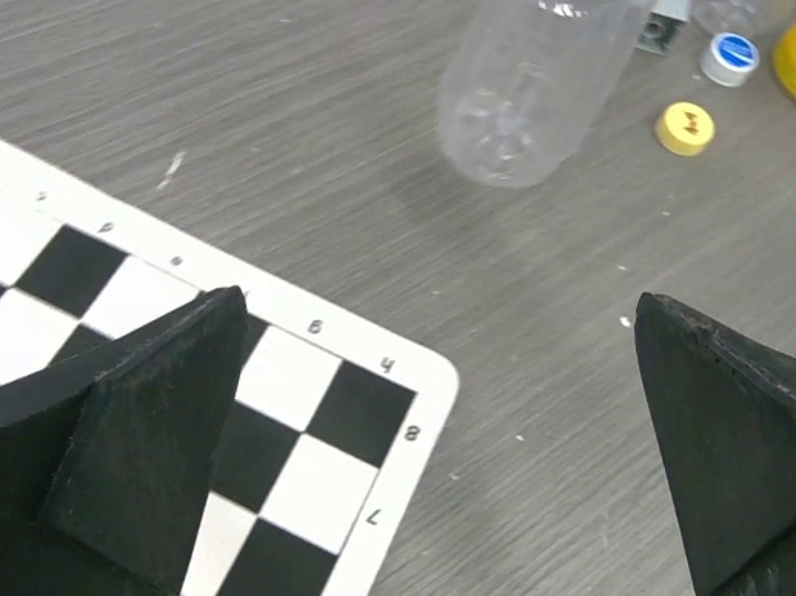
Taking max over x of the image's centre point and the loose yellow cap at [685, 130], which would be picked, the centre or the object?
Answer: The object
If you covered the half of the photo that does show the loose yellow cap at [685, 130], which half would stay visible, right or left?
Answer: Left
